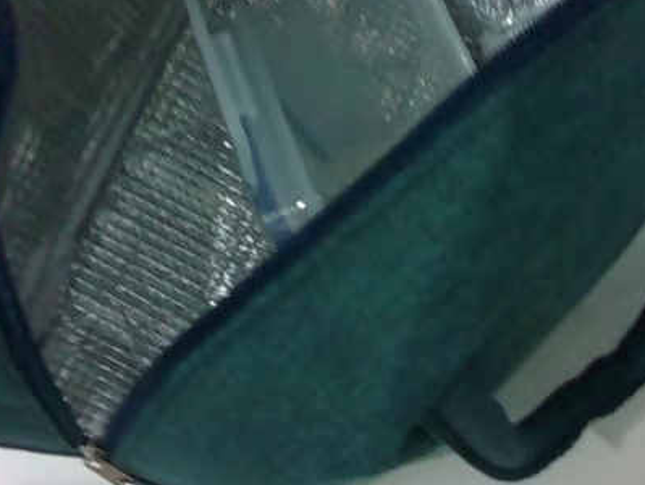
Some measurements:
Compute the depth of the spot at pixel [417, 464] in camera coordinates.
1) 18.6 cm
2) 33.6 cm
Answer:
2
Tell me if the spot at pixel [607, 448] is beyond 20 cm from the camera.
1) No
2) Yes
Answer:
2
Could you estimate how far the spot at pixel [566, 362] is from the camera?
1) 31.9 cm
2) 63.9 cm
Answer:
1
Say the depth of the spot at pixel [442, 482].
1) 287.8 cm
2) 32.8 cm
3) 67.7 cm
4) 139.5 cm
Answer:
2
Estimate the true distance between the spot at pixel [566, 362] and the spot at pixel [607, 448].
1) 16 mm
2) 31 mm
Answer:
2
